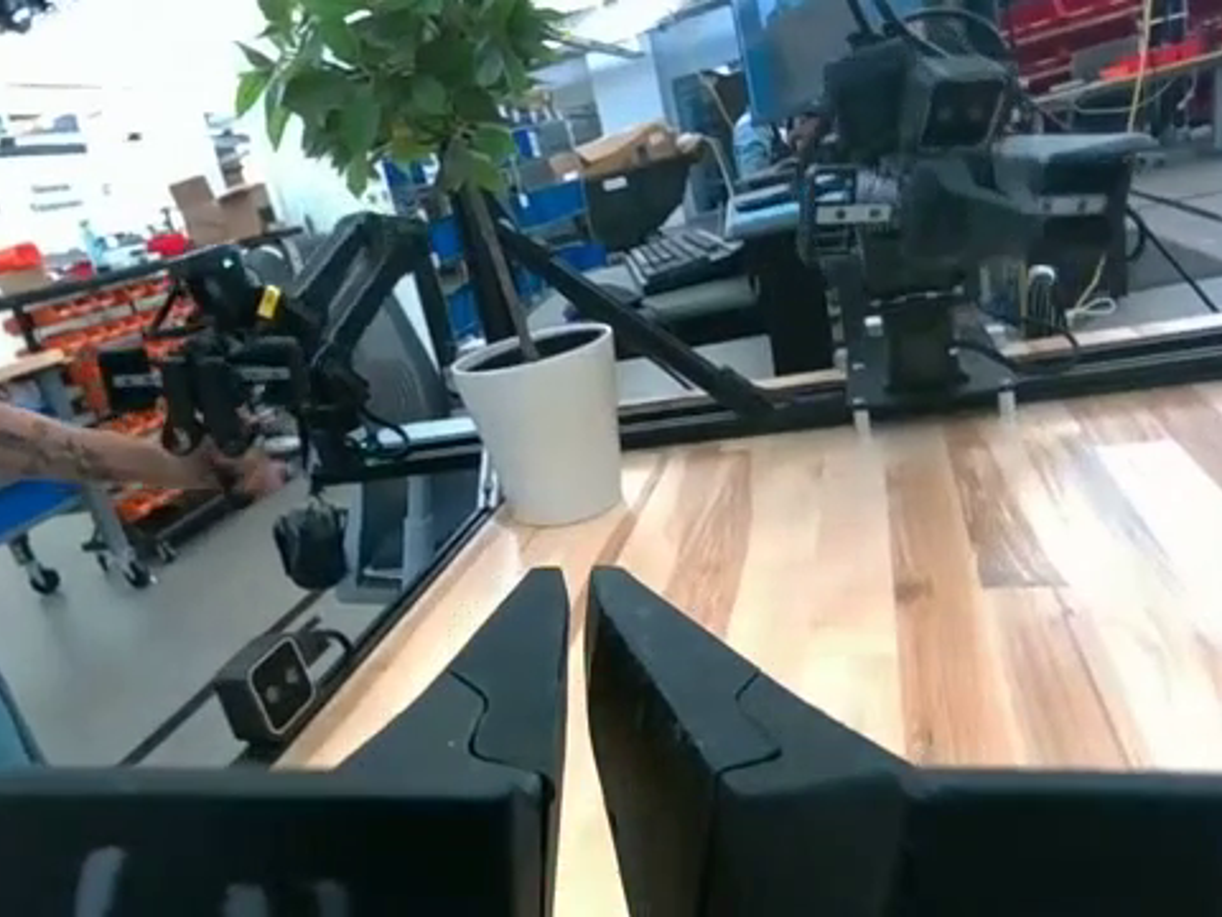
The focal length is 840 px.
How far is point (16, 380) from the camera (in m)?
3.334
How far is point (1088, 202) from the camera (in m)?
0.495
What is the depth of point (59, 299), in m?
3.539
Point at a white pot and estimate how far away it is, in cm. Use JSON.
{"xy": [543, 406], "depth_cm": 63.6}
